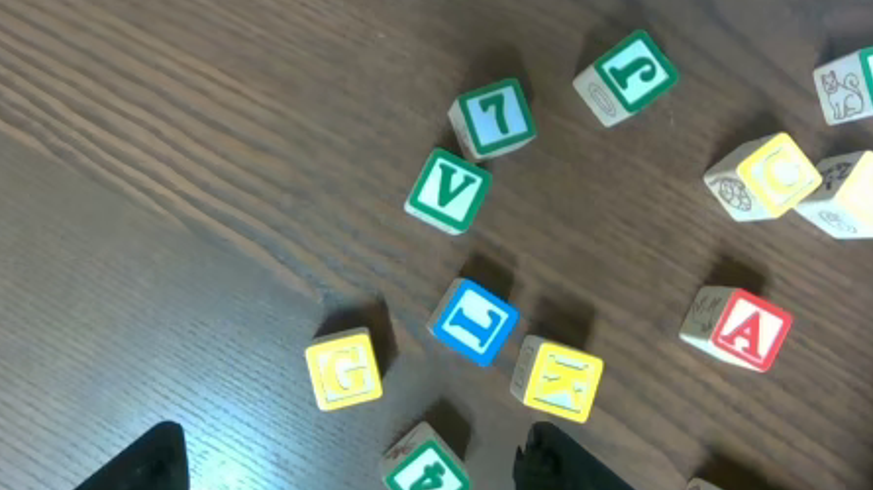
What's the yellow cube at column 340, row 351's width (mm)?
Best guess: 29 millimetres.
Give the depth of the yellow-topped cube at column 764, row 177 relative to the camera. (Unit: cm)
28.9 centimetres from the camera.
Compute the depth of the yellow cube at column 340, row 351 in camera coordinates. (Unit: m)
0.291 metres or so.
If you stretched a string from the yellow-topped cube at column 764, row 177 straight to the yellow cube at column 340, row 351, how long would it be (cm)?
Around 20.9 centimetres.
